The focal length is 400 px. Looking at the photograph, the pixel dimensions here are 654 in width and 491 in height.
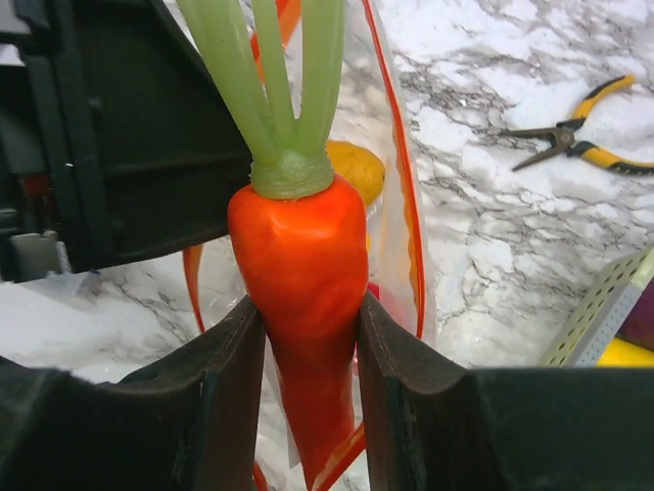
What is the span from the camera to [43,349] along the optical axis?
345 mm

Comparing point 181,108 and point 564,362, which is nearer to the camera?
point 181,108

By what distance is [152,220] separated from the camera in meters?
0.111

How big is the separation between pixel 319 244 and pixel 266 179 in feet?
0.070

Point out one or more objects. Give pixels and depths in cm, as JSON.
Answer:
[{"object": "carrot", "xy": [301, 256], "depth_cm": 10.1}]

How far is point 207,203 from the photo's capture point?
4.86 inches

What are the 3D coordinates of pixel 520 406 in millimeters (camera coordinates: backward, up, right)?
(-32, -13, 15)

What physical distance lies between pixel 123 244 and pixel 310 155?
54mm

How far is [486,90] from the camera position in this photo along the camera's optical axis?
41.2 cm

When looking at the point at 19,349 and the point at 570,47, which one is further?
the point at 570,47

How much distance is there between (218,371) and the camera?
78 mm

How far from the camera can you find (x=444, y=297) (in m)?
0.362

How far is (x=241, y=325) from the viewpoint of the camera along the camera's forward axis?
0.350 ft

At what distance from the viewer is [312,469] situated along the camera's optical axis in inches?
6.30

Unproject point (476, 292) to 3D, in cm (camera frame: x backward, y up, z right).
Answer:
(-36.3, -4.0, 13.3)

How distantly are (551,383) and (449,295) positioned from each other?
1.123 feet

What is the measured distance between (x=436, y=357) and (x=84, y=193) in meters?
0.087
